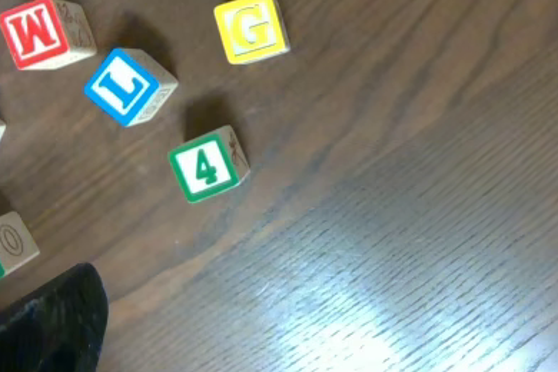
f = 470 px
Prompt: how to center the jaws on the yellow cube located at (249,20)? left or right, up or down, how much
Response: Go 4.0 cm left and 2.0 cm up.

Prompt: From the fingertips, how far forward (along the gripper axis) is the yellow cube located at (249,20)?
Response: That'd be 16.2 cm.

